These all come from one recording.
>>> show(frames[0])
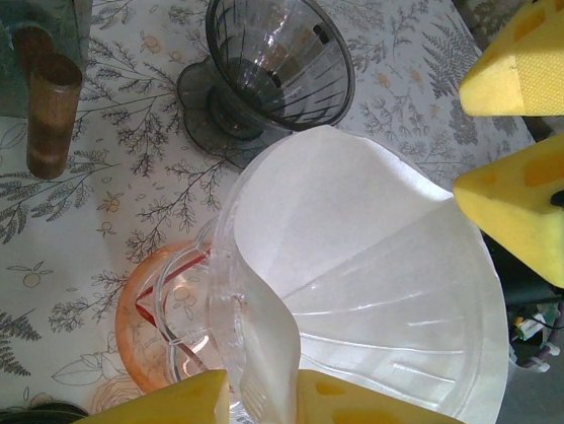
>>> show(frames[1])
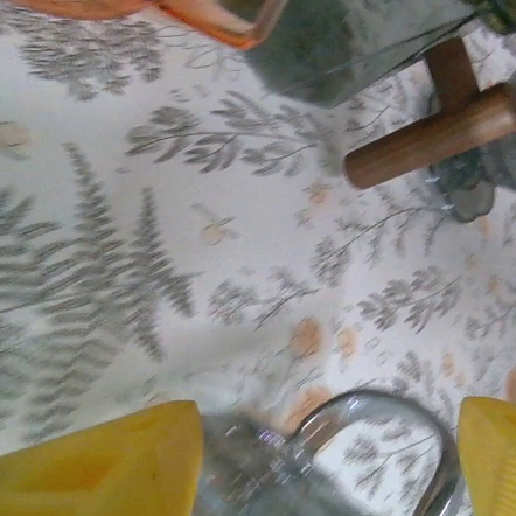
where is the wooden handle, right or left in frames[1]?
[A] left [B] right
B
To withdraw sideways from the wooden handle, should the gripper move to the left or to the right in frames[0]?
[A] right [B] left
A
